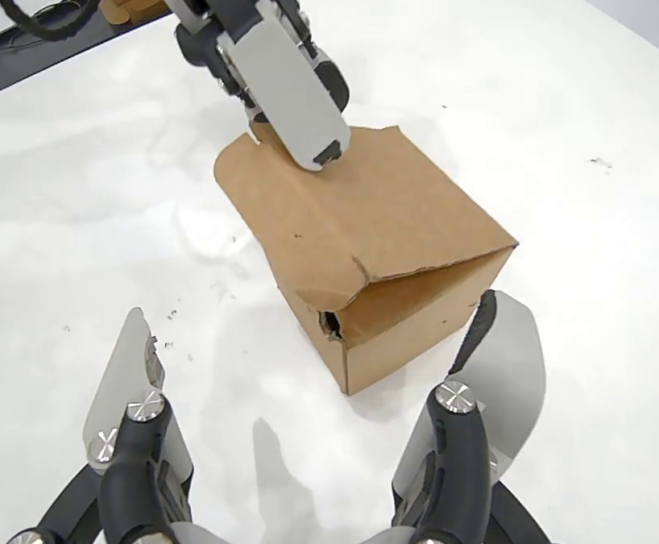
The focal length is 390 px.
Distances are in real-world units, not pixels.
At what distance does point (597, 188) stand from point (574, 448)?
0.560ft

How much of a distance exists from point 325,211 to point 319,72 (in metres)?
0.136

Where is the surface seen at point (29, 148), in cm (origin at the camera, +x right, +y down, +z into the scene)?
(-27.2, -11.0, 35.1)

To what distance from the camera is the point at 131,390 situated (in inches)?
3.58

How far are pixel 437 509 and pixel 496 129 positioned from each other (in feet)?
0.976

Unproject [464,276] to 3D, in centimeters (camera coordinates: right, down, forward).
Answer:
(5.1, 0.3, 15.5)

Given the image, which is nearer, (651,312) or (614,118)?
(651,312)

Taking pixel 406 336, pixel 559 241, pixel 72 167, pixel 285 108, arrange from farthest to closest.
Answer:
pixel 72 167
pixel 559 241
pixel 406 336
pixel 285 108

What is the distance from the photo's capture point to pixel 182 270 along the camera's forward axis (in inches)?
10.33

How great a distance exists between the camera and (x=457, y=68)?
0.340m

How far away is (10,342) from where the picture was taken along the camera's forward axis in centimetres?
24.8

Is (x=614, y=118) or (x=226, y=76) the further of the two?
(x=614, y=118)

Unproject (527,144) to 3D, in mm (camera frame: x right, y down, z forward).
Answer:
(140, -89, 291)

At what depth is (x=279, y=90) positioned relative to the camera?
132mm

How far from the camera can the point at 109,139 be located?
1.122ft

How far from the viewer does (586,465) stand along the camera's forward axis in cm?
18.3

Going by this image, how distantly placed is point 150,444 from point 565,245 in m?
0.255

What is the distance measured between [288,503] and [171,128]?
30.3cm

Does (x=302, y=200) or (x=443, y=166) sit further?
(x=443, y=166)

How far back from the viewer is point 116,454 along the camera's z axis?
0.235ft

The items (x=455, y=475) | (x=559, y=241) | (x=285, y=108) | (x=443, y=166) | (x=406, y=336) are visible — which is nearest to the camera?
(x=455, y=475)

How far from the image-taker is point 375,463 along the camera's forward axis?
0.629ft

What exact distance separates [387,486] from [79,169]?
1.100 feet
